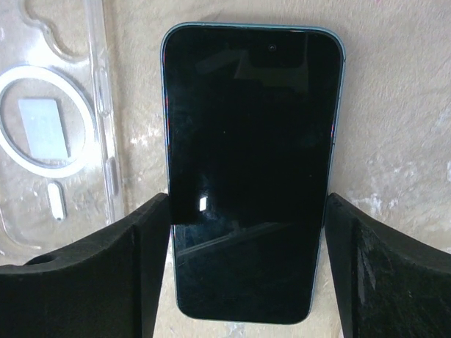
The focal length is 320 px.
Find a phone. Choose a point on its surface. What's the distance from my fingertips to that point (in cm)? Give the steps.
Where the fingertips would meet: pixel (248, 199), depth ≈ 15.0 cm
Phone: pixel (253, 75), depth ≈ 12.2 cm
Forward = object depth − fingertip depth = 12.2 − 15.0 = -2.8 cm
Right of the fingertips ≈ 0.2 cm
Down from the fingertips ≈ -5.0 cm
Total distance = √(forward² + right² + down²) = √((-2.8)² + 0.2² + (-5.0)²) = 5.7 cm
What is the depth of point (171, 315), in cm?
18.6
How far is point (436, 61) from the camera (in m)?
0.127
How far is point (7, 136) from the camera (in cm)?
15.7
